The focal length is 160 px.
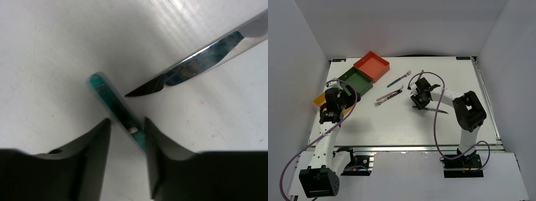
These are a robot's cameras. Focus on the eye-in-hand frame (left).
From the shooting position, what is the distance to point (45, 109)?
14.5 centimetres

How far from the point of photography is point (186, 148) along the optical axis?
0.264ft

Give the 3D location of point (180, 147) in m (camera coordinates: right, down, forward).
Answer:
(0.024, 0.022, 0.082)

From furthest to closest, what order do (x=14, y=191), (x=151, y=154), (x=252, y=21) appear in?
(x=252, y=21) > (x=151, y=154) > (x=14, y=191)

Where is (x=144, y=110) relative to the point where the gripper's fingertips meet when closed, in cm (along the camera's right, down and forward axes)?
(1.5, -1.0, -0.5)

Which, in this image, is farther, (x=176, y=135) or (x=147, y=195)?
(x=147, y=195)

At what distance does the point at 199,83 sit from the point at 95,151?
95 millimetres

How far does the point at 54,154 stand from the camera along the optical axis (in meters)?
0.066

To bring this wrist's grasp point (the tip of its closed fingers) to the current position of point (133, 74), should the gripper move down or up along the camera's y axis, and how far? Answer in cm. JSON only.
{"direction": "up", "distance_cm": 3.9}

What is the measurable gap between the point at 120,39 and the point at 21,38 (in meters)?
0.071

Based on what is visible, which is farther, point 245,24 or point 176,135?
point 176,135

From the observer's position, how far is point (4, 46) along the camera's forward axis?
4.73 inches

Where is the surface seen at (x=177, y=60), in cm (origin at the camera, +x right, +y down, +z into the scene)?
(3.3, -3.2, 12.4)

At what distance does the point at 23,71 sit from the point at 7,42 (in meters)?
0.022

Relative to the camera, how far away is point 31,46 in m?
0.120

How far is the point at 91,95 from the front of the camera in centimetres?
13.8

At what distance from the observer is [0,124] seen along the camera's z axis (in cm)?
15.3

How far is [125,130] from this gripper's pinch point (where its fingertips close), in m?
0.011

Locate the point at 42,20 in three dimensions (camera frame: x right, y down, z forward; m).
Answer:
(-0.063, -0.057, 0.112)

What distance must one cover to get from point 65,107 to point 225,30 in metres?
0.139

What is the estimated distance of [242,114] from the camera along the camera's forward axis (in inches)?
5.75

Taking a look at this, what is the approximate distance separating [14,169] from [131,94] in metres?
0.107

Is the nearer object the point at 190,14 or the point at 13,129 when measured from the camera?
the point at 190,14

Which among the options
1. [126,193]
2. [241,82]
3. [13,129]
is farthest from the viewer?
[126,193]

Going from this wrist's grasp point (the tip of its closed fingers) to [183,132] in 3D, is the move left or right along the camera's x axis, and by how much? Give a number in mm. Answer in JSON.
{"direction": "right", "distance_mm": 53}

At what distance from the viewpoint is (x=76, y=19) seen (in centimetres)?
11.1
